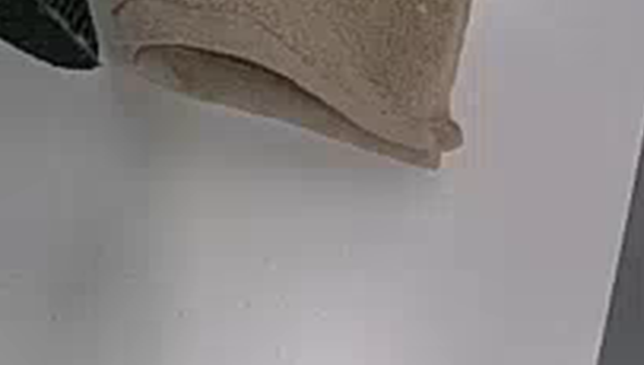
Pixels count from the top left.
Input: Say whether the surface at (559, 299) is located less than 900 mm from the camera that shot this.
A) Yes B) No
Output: A
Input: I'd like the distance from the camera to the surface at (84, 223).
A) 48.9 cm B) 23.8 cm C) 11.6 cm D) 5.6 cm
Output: B
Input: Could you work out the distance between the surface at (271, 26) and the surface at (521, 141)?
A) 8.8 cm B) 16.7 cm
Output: B
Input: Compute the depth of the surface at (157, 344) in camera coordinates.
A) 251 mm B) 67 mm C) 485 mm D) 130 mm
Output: A
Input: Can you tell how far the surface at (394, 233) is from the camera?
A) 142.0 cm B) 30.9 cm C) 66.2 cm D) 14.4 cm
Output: B
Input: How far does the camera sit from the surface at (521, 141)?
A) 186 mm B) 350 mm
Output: B
